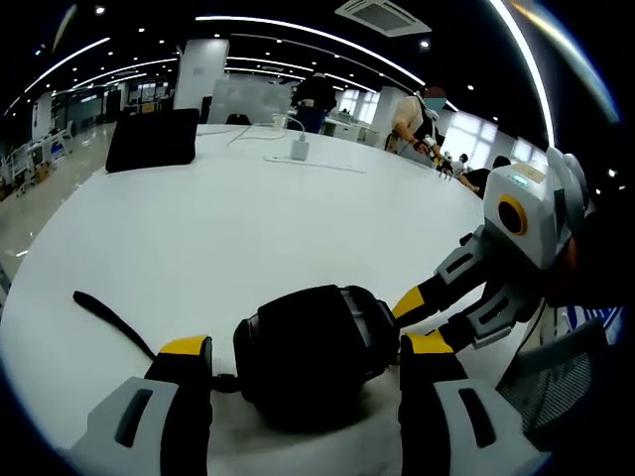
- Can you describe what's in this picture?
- A wide-angle view of a bright office shows gripper fingers with yellow tips around a dark object on a white table, with people in the background.
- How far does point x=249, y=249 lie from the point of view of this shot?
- 22.1 cm
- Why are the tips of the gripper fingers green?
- They're not green; they're yellow.
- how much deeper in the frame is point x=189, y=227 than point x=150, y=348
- 11.8 cm
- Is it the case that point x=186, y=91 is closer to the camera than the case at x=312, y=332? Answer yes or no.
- no
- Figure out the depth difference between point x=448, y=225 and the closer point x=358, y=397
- 33.4 cm
